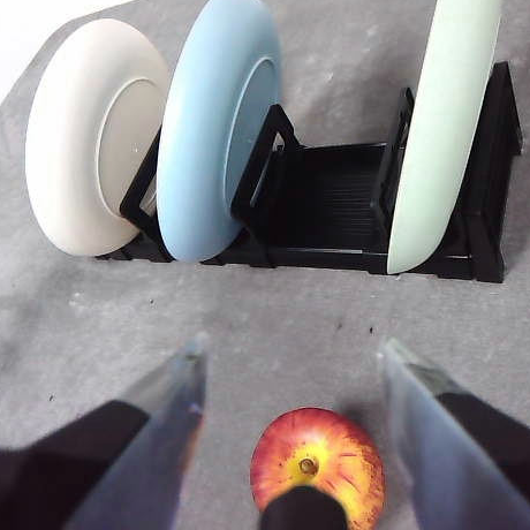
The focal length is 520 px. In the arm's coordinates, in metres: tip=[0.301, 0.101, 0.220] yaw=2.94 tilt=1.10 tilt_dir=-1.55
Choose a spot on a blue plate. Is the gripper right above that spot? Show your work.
Blue plate: pixel (224, 91)
Going straight down, the gripper lands at: (446, 524)
Error right in the picture ≈ -0.064 m
Error up in the picture ≈ 0.206 m
Picture right, in the arm's axes = (cos(yaw), sin(yaw)) = (cos(2.94), sin(2.94)) = (-0.980, 0.200)
Picture up, in the arm's axes = (-sin(yaw), cos(yaw)) = (-0.200, -0.980)
Move = error right × picture right + error up × picture up = -0.064 × (-0.980, 0.200) + 0.206 × (-0.200, -0.980) = (0.022, -0.215) m
Goal = tip + move = (0.301, 0.101) + (0.022, -0.215) = (0.323, -0.114) m
Distance to move = √(0.022² + (-0.215)²) = 0.216 m
Lined up (within 0.02 m)? 0.216 ≥ 0.02, so no
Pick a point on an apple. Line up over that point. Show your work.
Apple: pixel (311, 446)
Going straight down, the gripper lands at: (446, 524)
Error right in the picture ≈ -0.054 m
Error up in the picture ≈ 0.030 m
Picture right, in the arm's axes = (cos(yaw), sin(yaw)) = (cos(2.94), sin(2.94)) = (-0.980, 0.200)
Picture up, in the arm's axes = (-sin(yaw), cos(yaw)) = (-0.200, -0.980)
Move = error right × picture right + error up × picture up = -0.054 × (-0.980, 0.200) + 0.030 × (-0.200, -0.980) = (0.047, -0.040) m
Goal = tip + move = (0.301, 0.101) + (0.047, -0.040) = (0.348, 0.061) m
Distance to move = √(0.047² + (-0.040)²) = 0.062 m
Lined up before moving (within 0.02 m)? 0.062 ≥ 0.02, so no
